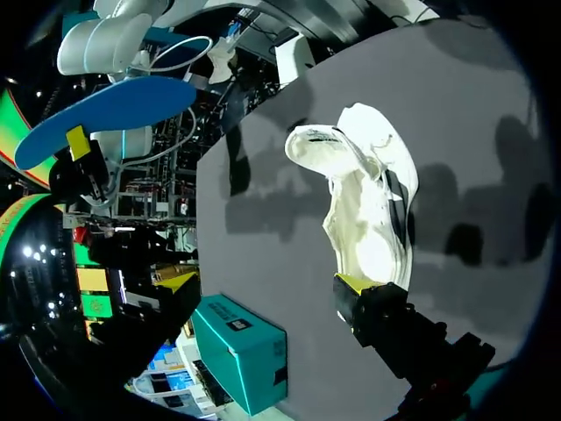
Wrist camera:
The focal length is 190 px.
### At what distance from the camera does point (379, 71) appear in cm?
22 centimeters

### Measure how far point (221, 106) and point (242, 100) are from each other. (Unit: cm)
60 centimeters

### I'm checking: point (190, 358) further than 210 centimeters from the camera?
Yes

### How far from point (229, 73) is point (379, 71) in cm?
203 centimeters

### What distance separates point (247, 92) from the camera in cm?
203 centimeters

